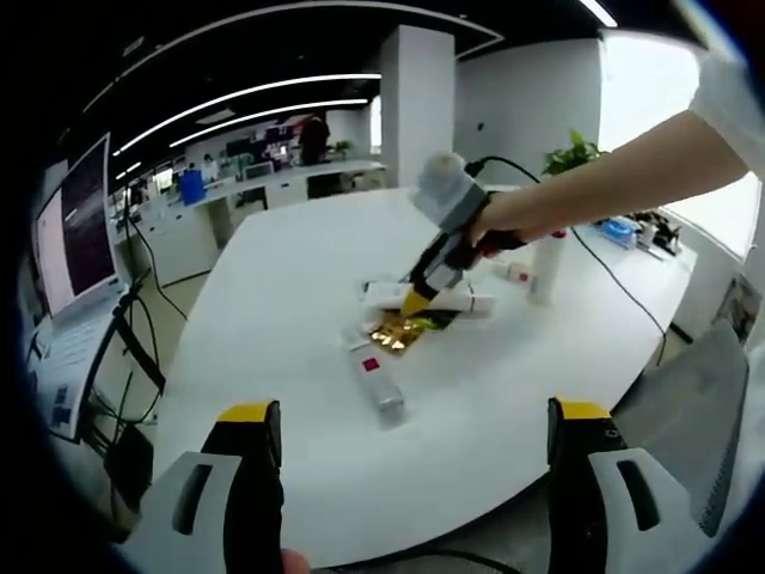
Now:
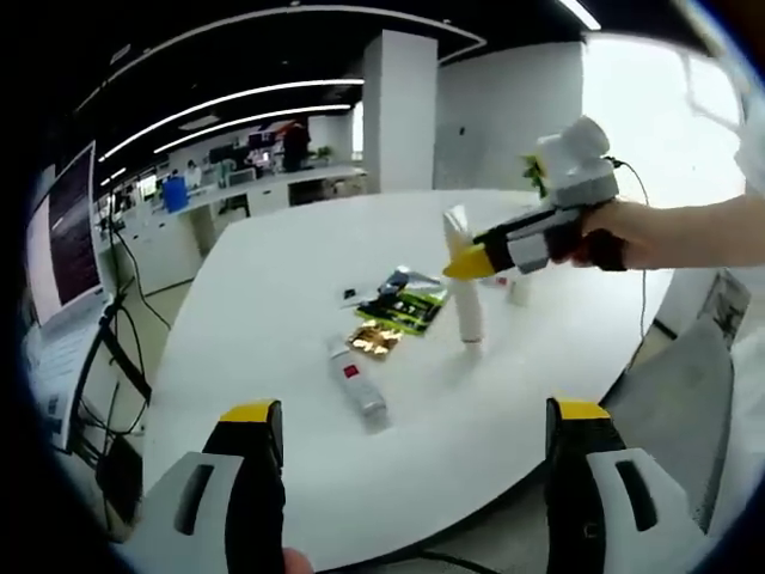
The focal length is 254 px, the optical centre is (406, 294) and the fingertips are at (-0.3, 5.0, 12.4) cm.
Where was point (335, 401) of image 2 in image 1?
[351, 395]
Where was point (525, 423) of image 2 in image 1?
[538, 422]
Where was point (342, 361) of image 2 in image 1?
[361, 355]
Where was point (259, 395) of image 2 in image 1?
[271, 389]
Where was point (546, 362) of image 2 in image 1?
[565, 362]
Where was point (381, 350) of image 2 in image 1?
[399, 346]
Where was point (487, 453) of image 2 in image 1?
[501, 452]
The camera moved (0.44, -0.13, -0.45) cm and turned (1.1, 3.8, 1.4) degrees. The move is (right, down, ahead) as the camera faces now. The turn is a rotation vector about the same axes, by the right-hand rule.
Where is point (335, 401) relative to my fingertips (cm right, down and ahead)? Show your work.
Match in image 1: (351, 395)
Lens distortion: small
Corrected for the turn = (351, 395) rotated by (-1.1, -3.8, -1.4) degrees = (335, 404)
Shift in y = 404 - 401 = 3 px, too small to triangulate
Depth ≈ 25.0 cm
Right of the camera ≈ -7.7 cm
Down from the camera ≈ 11.6 cm
Offset = (right, down, depth) - fingertips = (-7.7, 11.6, 25.0) - (-0.3, 5.0, 12.4) = (-7.4, 6.6, 12.6) cm
Between the fingers? no
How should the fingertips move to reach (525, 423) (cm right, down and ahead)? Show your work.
Match in image 1: (538, 422)
Lens distortion: too large to triangulate
Depth ≈ 22.1 cm
Right of the camera ≈ 12.6 cm
Down from the camera ≈ 13.7 cm
Offset = (right, down, depth) - fingertips = (12.6, 13.7, 22.1) - (-0.3, 5.0, 12.4) = (12.9, 8.7, 9.7) cm
Between the fingers? no
